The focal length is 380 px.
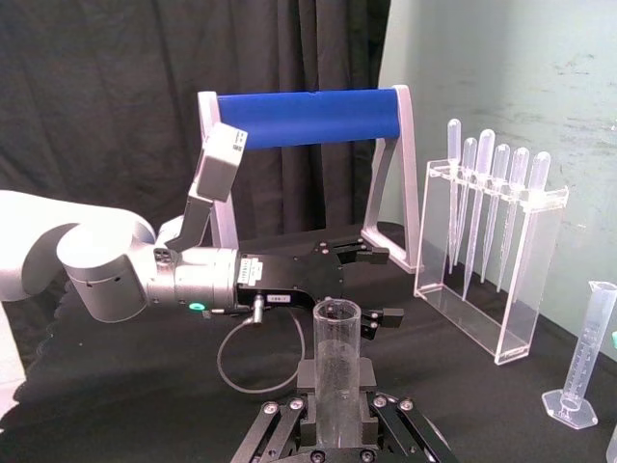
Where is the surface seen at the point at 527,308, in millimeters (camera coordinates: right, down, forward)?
(222, 73, 389)

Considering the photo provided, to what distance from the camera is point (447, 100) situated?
0.99m

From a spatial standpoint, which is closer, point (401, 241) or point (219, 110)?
point (219, 110)

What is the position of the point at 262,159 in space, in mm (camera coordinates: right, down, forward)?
(-133, -211, 1027)

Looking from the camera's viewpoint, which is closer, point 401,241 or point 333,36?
point 401,241

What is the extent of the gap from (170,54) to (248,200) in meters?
0.43

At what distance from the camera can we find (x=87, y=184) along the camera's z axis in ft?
3.37

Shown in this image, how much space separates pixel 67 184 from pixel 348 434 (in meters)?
1.12

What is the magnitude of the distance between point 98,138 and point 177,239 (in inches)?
34.27

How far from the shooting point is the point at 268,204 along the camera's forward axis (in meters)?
1.08

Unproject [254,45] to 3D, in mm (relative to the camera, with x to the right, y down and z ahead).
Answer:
(-147, -488, 959)

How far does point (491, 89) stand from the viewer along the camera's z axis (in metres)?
0.85

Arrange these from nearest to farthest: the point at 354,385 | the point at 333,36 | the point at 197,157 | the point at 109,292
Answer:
the point at 354,385 < the point at 109,292 < the point at 333,36 < the point at 197,157

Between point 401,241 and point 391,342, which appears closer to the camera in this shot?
point 391,342

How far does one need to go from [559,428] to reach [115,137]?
1094 mm

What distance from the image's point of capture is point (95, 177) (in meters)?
1.03

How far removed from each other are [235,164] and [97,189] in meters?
0.96

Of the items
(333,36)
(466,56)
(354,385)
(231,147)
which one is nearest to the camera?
(354,385)

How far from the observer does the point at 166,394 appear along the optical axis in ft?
1.24

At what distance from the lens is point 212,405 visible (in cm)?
36.3

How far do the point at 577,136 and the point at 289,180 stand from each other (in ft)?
2.06

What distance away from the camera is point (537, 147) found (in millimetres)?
753

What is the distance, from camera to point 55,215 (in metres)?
0.34
